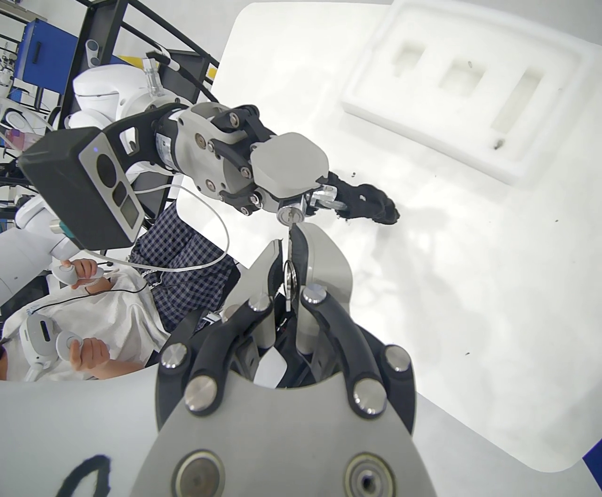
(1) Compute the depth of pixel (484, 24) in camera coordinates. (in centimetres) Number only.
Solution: 29.2
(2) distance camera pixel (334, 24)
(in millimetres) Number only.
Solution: 422
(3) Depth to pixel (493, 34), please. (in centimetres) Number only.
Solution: 28.9
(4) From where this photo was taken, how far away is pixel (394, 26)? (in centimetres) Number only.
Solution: 34.9
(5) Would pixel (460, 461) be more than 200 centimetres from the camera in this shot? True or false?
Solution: False
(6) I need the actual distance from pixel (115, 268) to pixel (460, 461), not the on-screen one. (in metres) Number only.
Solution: 1.595
